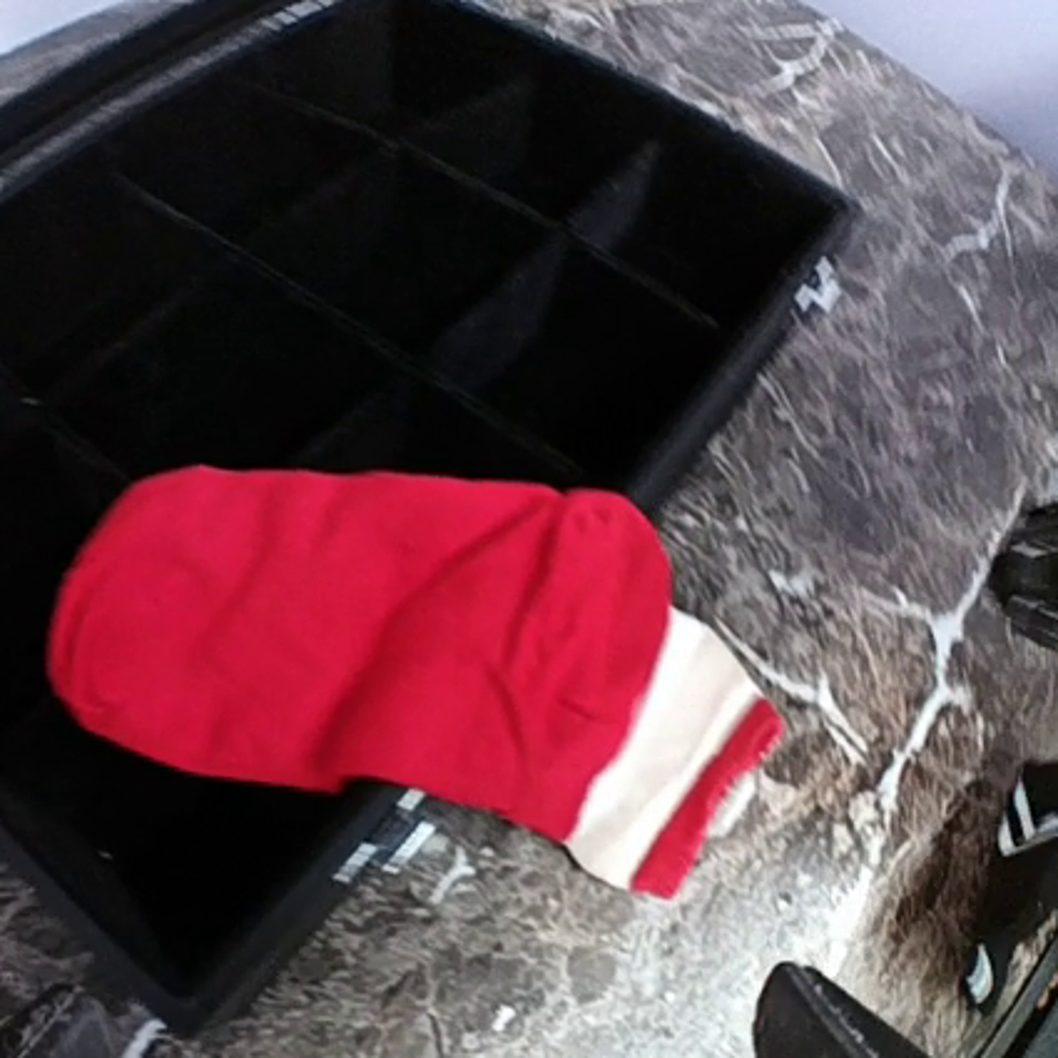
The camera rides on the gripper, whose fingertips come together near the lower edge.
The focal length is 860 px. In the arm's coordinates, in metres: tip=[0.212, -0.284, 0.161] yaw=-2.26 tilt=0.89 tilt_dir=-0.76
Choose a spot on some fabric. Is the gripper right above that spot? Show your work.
Fabric: at (451, 638)
Going straight down, the gripper lands at: (392, 1003)
Gap right in the picture ~ 0.010 m
Gap up in the picture ~ 0.081 m
Picture right, in the arm's axes = (cos(yaw), sin(yaw)) = (cos(-2.26), sin(-2.26)) = (-0.636, -0.772)
Picture up, in the arm's axes = (-sin(yaw), cos(yaw)) = (0.772, -0.636)
Move = gap right * picture right + gap up * picture up = 0.010 * (-0.636, -0.772) + 0.081 * (0.772, -0.636) = (0.056, -0.059) m
Goal = tip + move = (0.212, -0.284) + (0.056, -0.059) = (0.268, -0.343) m
Distance to move = sqrt(0.056**2 + (-0.059)**2) = 0.081 m
Lined up (within 0.02 m)? 0.081 >= 0.02, so no
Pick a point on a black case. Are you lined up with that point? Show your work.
Black case: at (392, 240)
Going straight down, the gripper lands at: (392, 1003)
Gap right in the picture ~ -0.003 m
Gap up in the picture ~ 0.261 m
Picture right, in the arm's axes = (cos(yaw), sin(yaw)) = (cos(-2.26), sin(-2.26)) = (-0.636, -0.772)
Picture up, in the arm's axes = (-sin(yaw), cos(yaw)) = (0.772, -0.636)
Move = gap right * picture right + gap up * picture up = -0.003 * (-0.636, -0.772) + 0.261 * (0.772, -0.636) = (0.203, -0.164) m
Goal = tip + move = (0.212, -0.284) + (0.203, -0.164) = (0.415, -0.448) m
Distance to move = sqrt(0.203**2 + (-0.164)**2) = 0.261 m
Lined up (within 0.02 m)? 0.261 >= 0.02, so no
